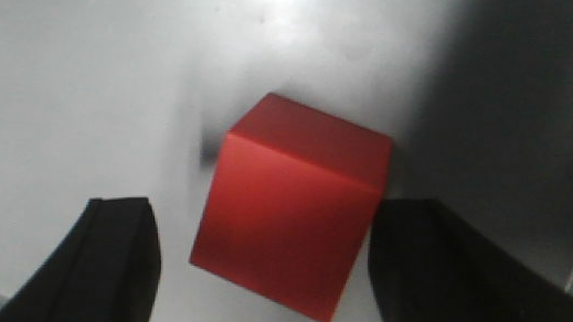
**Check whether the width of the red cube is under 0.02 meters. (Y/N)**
N

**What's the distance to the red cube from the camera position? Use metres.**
0.116 meters

